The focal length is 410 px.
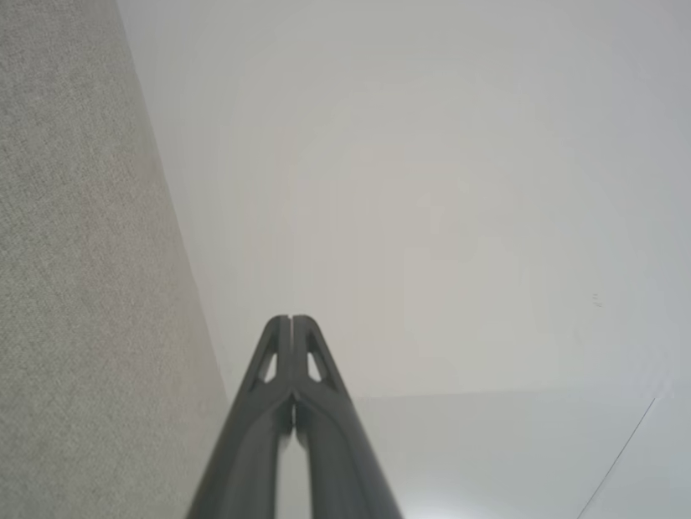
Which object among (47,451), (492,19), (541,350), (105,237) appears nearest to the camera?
(47,451)

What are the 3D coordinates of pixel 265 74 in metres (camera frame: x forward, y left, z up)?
(0.491, 0.096, 0.224)

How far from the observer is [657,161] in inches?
21.09

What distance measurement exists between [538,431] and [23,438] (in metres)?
0.914

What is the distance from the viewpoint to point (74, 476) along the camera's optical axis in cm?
20.6

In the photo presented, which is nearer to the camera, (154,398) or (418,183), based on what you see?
(154,398)

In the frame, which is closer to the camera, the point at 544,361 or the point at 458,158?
the point at 458,158

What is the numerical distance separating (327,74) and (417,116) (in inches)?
4.79

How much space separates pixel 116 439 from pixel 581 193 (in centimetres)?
58.6

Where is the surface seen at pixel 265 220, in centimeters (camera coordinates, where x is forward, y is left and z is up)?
(60.0, 11.8, 5.8)

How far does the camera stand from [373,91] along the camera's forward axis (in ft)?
1.654

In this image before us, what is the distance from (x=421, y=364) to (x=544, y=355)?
20.3 centimetres

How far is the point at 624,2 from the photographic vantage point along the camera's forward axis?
0.439 meters

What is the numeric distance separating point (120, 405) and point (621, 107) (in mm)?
589

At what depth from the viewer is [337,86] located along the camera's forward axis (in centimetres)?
50.0

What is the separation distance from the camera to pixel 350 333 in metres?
0.718

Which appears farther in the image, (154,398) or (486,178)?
(486,178)

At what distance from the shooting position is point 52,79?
214mm

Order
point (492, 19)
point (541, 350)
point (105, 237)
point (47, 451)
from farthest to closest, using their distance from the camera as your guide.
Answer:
1. point (541, 350)
2. point (492, 19)
3. point (105, 237)
4. point (47, 451)

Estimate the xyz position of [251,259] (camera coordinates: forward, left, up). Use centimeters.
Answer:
(63.7, 14.8, -0.1)

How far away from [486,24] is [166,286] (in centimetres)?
43.4

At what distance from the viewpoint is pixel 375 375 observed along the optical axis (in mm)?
777

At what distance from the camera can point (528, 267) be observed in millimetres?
633
